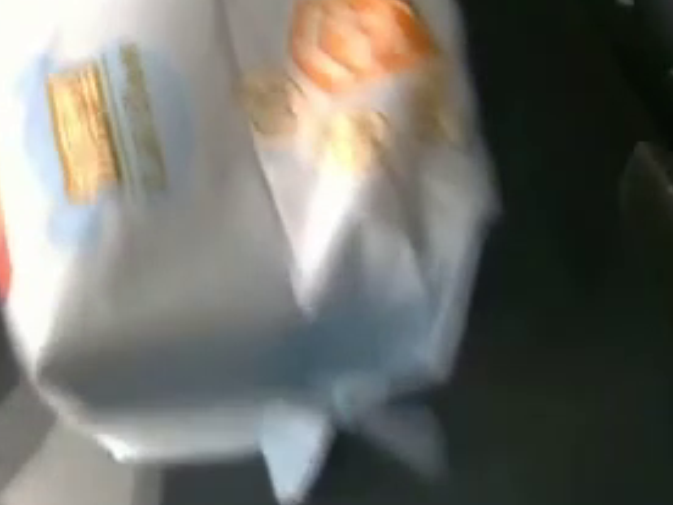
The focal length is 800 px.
- I want to know how far the spot at pixel (208, 481) is from the camera. Give it in cm.
- 18.5 cm.
- From this vantage point, how far off is the spot at pixel (49, 445), in cm?
- 18.5 cm.
- How far away does the spot at pixel (486, 279) sit from the point where this was shot, in cm?
- 20.6 cm.
- Estimate, in the real 3D scene, the distance from the spot at pixel (54, 494) to the spot at pixel (486, 279). Give it in cm.
- 11.6 cm.
- So how far away from us is the spot at pixel (54, 494) in this picture, in cm?
- 18.2 cm.
- What is the distance between the spot at pixel (523, 440) and the spot at pixel (110, 476), measured point to point, in cm?
- 9.6 cm.
